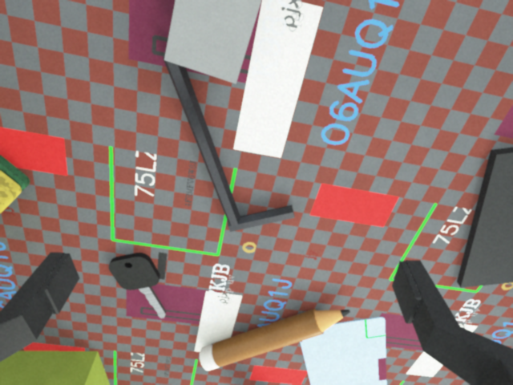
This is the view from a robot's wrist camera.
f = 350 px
### Are the gripper and the block at <212, 35> aligned to within 2 inches? (Y/N)
N.

### Looking at the image, is the marker at <269, 338> situated on the gripper's left or right?
Right.

### Does the key at <138, 277> lie on the left-hand or right-hand side of the gripper?
Left.

### From the tips of the fingers, how far forward along the approach axis is the hex key at <213, 159>? [inches]
2 inches.

